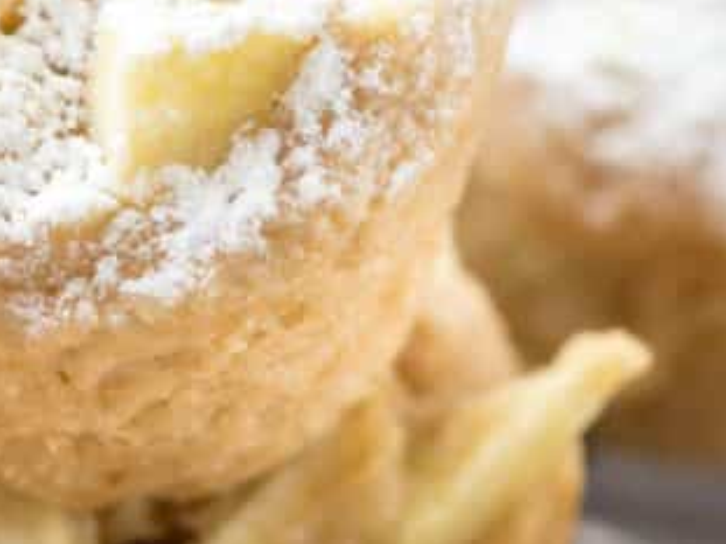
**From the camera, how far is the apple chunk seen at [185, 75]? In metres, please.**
~0.250 m

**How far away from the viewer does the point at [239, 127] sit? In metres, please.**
~0.251 m

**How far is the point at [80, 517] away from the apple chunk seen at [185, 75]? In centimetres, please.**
~3.3 cm

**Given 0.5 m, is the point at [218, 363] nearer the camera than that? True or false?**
true

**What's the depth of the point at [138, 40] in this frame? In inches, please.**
~9.9 in

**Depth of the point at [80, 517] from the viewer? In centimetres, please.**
~27.2 cm

